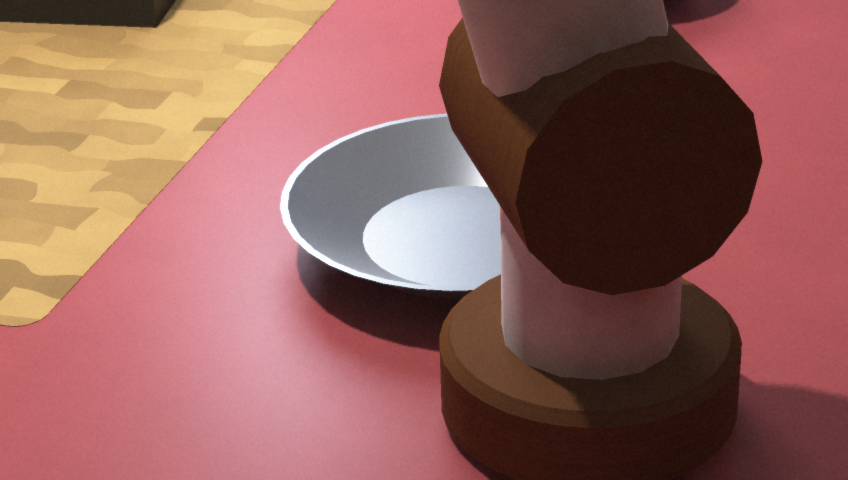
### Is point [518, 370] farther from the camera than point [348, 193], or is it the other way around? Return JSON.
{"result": "point [348, 193]"}

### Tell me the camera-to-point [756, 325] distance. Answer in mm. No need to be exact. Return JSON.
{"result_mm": 719}

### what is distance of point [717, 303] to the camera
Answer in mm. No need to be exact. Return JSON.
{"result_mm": 669}

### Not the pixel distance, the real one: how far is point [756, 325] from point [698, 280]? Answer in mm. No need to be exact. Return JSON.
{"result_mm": 39}

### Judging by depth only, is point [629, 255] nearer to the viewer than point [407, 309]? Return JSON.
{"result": true}

